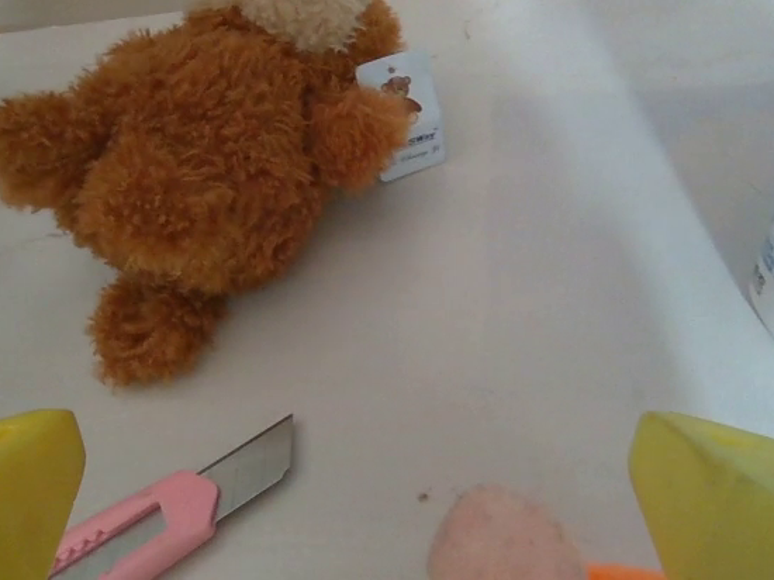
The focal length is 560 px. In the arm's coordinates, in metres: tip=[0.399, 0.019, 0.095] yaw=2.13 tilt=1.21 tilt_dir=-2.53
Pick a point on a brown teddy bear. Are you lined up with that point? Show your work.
Brown teddy bear: at (211, 158)
Spot straight below the gripper: (400, 558)
Offset right in the image ≈ -0.048 m
Offset up in the image ≈ 0.099 m
Image right, in the arm's axes = (cos(yaw), sin(yaw)) = (cos(2.13), sin(2.13)) = (-0.531, 0.848)
Image up, in the arm's axes = (-sin(yaw), cos(yaw)) = (-0.848, -0.531)
Move = offset right × image right + offset up × image up = -0.048 × (-0.531, 0.848) + 0.099 × (-0.848, -0.531) = (-0.058, -0.093) m
New position = tip + move = (0.399, 0.019) + (-0.058, -0.093) = (0.341, -0.074) m
Length of the move = √((-0.058)² + (-0.093)²) = 0.110 m
Lined up (within 0.02 m)? 0.110 ≥ 0.02, so no
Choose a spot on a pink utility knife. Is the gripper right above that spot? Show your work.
Pink utility knife: at (168, 511)
Spot straight below the gripper: (400, 558)
Offset right in the image ≈ -0.069 m
Offset up in the image ≈ 0.014 m
Image right, in the arm's axes = (cos(yaw), sin(yaw)) = (cos(2.13), sin(2.13)) = (-0.531, 0.848)
Image up, in the arm's axes = (-sin(yaw), cos(yaw)) = (-0.848, -0.531)
Move = offset right × image right + offset up × image up = -0.069 × (-0.531, 0.848) + 0.014 × (-0.848, -0.531) = (0.025, -0.066) m
New position = tip + move = (0.399, 0.019) + (0.025, -0.066) = (0.424, -0.047) m
Length of the move = √(0.025² + (-0.066)²) = 0.071 m
Lined up (within 0.02 m)? 0.071 ≥ 0.02, so no
